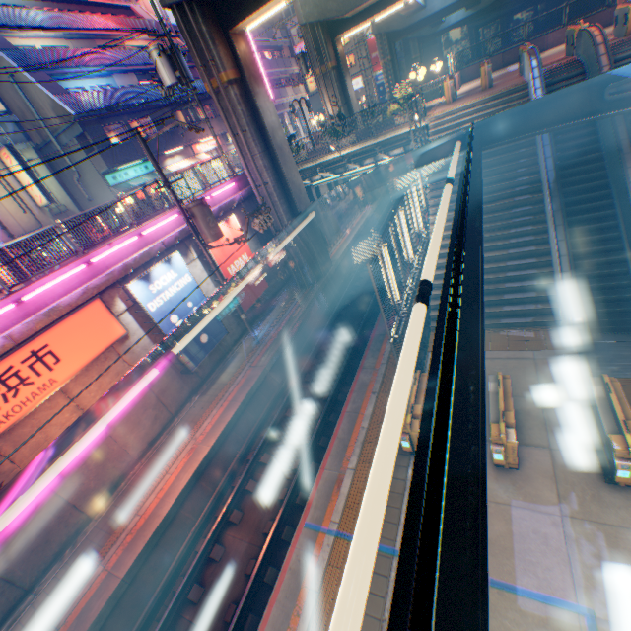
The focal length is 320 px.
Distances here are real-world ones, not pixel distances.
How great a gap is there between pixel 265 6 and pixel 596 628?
20137 mm

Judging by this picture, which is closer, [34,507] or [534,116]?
[534,116]

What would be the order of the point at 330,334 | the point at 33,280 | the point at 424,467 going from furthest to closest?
1. the point at 33,280
2. the point at 330,334
3. the point at 424,467

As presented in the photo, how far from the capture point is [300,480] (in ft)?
33.5

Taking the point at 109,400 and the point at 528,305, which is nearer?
the point at 109,400

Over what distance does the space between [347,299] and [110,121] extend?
21381 millimetres

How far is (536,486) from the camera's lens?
270 inches

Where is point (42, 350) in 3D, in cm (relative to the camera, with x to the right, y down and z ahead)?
(-819, 105, 948)

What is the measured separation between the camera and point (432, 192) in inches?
541

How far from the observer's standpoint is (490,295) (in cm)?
1142

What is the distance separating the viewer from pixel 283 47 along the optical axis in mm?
44406

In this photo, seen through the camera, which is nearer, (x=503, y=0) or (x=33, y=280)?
(x=33, y=280)

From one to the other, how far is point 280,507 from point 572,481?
7.69 m

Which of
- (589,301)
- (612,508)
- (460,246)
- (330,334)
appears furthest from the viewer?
(330,334)

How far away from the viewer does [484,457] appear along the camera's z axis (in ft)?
3.93

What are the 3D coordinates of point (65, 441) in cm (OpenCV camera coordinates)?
(-216, 109, 273)

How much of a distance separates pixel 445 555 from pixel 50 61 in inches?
1254

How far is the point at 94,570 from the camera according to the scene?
29.5 ft

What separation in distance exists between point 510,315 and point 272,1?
15187 mm

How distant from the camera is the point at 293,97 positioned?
43.4 meters

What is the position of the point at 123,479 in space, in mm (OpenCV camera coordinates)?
(-6885, 5894, 11328)

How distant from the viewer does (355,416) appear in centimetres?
1016

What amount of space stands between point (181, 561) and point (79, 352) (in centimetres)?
732
